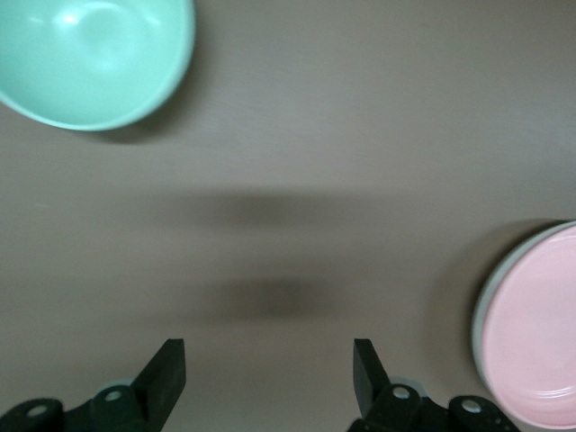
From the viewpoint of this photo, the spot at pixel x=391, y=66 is 28.4 cm away.
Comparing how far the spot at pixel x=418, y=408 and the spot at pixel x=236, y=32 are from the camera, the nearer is the spot at pixel x=418, y=408.
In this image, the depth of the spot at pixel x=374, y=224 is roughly 30.6 cm.
